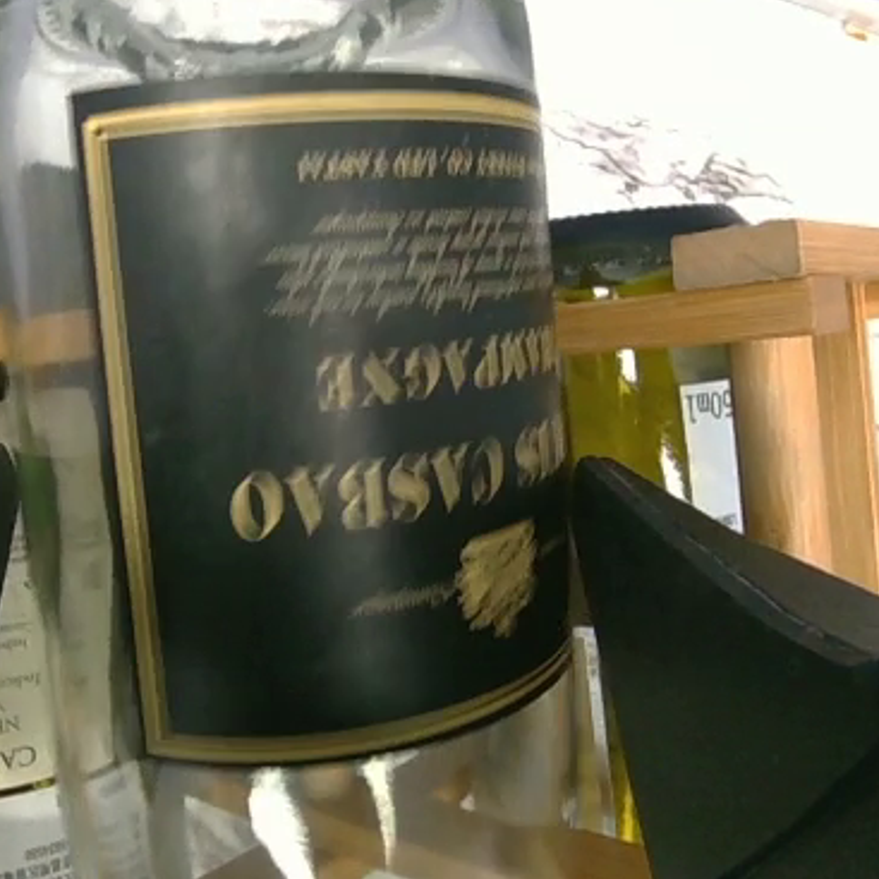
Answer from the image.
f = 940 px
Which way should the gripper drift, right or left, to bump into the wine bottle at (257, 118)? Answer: Left
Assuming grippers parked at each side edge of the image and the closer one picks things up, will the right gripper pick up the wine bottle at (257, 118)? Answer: No
